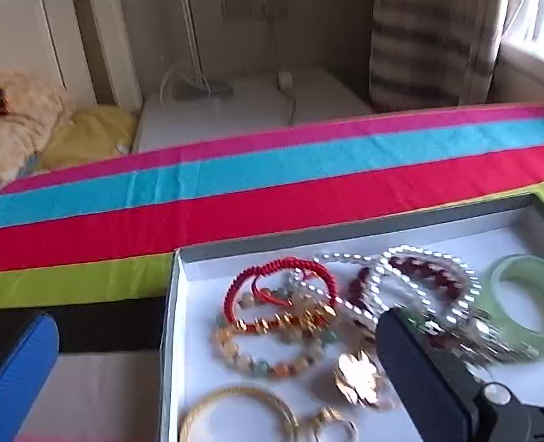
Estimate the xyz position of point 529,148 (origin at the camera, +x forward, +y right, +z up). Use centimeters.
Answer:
(38.6, 31.4, 8.1)

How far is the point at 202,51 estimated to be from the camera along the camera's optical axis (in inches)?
37.65

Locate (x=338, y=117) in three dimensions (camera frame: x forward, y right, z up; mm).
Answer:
(780, 142, 213)

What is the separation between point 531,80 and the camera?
1.723 ft

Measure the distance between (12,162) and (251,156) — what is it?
589mm

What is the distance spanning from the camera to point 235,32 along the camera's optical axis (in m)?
0.948

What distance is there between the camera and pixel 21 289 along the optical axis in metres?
0.261

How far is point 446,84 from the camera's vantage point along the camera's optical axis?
2.476 ft

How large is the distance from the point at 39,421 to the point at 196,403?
102mm

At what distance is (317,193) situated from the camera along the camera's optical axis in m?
0.340

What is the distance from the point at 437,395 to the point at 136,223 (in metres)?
0.292

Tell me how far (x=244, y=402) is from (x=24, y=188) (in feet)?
1.175

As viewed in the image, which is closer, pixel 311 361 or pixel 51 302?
pixel 311 361

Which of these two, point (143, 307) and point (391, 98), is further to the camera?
point (391, 98)

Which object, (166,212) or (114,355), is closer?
(114,355)

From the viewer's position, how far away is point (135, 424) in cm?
18.4

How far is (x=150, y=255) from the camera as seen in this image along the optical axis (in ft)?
0.947

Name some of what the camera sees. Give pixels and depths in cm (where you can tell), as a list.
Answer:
- striped bed [282, 183]: 35.5 cm
- jade bangle [532, 302]
- gold bangle [238, 440]
- tray [170, 396]: 17.3 cm
